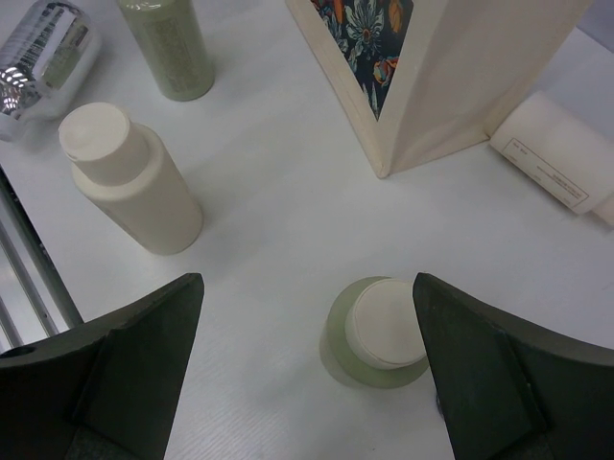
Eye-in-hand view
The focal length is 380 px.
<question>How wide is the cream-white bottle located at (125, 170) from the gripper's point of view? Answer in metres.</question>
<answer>0.064 metres</answer>
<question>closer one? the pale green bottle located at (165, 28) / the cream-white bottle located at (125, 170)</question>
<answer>The cream-white bottle</answer>
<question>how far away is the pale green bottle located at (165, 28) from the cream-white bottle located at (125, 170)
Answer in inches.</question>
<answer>7.3 inches</answer>
